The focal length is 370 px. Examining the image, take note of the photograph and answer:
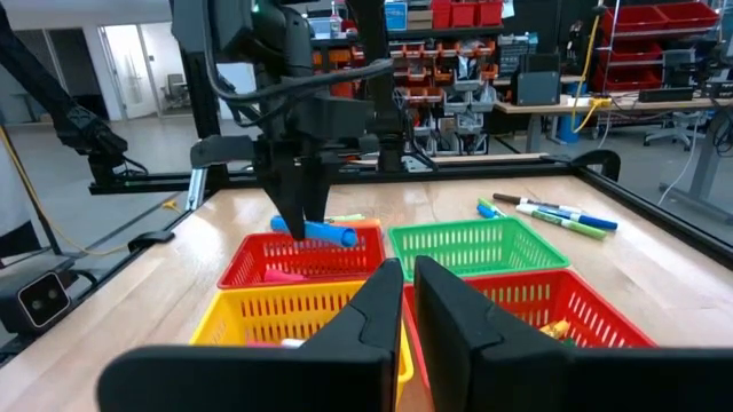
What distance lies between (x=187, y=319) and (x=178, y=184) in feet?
1.66

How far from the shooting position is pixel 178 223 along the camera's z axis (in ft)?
2.04

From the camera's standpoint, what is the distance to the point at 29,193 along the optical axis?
2.61m

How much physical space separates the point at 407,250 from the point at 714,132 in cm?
274.1

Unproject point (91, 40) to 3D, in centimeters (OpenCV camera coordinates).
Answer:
(-321.0, -197.4, 433.6)

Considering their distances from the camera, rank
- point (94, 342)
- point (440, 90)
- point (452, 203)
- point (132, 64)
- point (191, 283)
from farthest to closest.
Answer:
1. point (132, 64)
2. point (440, 90)
3. point (452, 203)
4. point (191, 283)
5. point (94, 342)

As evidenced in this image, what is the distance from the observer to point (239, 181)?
2.552 feet

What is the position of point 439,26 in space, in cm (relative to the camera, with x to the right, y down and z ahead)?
(39.3, -98.0, 200.2)

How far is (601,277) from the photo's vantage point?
413 millimetres

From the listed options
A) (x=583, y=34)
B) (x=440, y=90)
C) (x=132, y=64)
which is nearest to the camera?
(x=440, y=90)

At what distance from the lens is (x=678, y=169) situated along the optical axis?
294.7 centimetres

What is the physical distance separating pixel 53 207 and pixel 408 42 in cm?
338.6

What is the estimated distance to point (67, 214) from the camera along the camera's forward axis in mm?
3162

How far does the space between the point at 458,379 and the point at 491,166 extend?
752mm

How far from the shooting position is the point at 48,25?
13.755 ft

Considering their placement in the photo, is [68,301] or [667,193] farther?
[667,193]

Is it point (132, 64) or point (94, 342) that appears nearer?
point (94, 342)

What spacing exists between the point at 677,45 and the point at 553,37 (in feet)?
3.90

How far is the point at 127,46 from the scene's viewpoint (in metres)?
4.50

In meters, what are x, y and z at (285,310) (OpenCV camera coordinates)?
(-0.070, 0.089, 0.330)

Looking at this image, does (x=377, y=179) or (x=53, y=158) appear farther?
(x=53, y=158)

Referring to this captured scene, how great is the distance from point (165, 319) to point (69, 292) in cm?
14.1

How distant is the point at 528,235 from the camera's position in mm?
403
